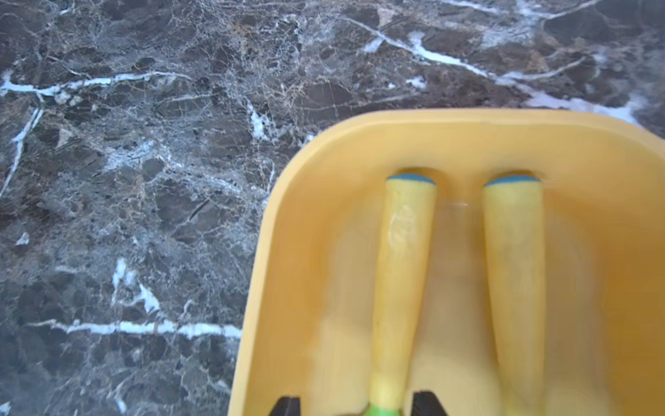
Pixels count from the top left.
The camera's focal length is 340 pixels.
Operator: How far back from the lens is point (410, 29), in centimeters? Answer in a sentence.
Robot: Along the camera's viewing axis, point (410, 29) is 23 cm out.
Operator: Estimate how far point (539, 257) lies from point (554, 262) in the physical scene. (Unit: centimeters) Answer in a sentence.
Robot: In the real scene, point (554, 262) and point (539, 257) are separated by 3 cm, point to point.
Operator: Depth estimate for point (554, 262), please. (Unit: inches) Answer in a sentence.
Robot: The camera is separated from point (554, 262) by 6 in.
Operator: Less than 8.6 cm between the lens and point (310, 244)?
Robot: No.
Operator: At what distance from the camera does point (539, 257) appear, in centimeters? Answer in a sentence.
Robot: The depth of point (539, 257) is 14 cm.
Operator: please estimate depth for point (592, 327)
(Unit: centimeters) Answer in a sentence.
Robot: From where the picture was taken, point (592, 327) is about 15 cm away.
